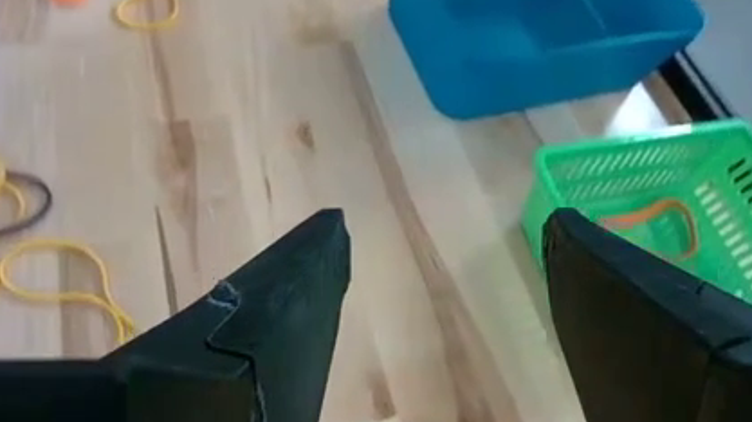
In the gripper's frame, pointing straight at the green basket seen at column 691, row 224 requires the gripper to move down.
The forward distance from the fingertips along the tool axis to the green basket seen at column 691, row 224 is 21.7 centimeters.
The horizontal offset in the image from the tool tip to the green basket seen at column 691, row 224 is 16.6 centimeters right.
